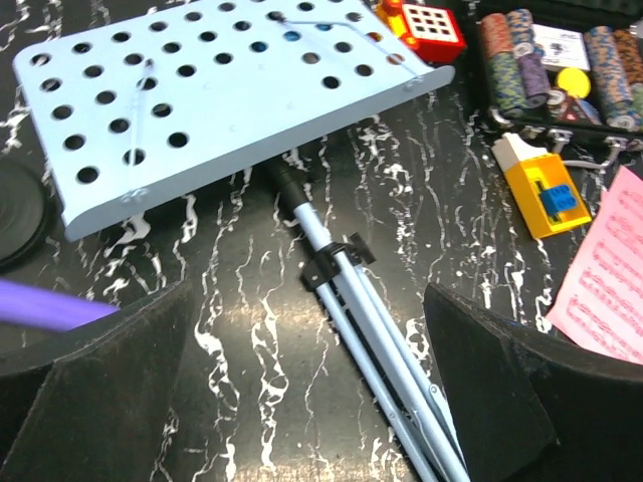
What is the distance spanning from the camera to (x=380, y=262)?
1.457ft

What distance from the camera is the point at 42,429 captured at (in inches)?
2.59

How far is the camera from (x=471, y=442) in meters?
0.107

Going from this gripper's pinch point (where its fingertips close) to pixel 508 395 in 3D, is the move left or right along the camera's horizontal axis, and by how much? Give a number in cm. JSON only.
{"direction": "right", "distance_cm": 4.6}

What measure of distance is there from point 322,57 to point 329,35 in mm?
43

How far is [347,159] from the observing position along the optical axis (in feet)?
1.559

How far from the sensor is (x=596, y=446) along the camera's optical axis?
0.206 feet

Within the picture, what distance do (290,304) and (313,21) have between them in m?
0.325

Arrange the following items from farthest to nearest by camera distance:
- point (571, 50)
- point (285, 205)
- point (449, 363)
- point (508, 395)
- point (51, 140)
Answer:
point (571, 50) > point (285, 205) > point (51, 140) > point (449, 363) > point (508, 395)

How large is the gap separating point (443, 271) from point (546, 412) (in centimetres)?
39.9

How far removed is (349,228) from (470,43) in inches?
13.93

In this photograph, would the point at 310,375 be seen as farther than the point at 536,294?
No

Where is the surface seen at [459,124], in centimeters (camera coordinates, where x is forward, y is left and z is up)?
(53.2, -19.8, 16.4)

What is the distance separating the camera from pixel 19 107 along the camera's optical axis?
406 mm

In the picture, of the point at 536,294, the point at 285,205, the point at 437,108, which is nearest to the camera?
the point at 285,205

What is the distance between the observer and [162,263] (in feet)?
1.283

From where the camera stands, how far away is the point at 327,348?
40.2cm

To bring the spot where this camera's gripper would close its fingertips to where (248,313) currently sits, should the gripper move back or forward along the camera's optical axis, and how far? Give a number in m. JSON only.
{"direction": "forward", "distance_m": 0.246}

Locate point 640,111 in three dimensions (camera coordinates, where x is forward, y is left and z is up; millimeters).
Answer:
(565, -474, 192)

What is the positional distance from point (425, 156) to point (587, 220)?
8.43 inches

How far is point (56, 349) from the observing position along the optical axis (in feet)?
0.267

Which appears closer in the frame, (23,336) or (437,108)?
(23,336)

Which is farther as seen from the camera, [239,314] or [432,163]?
[432,163]

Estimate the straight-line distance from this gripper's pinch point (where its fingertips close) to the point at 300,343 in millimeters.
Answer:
262

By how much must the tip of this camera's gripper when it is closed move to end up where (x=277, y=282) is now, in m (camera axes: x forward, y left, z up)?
(0.262, 0.036, -0.022)

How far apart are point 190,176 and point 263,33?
8.40 inches

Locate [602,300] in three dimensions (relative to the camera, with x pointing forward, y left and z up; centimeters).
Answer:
(49.4, -36.6, -7.2)
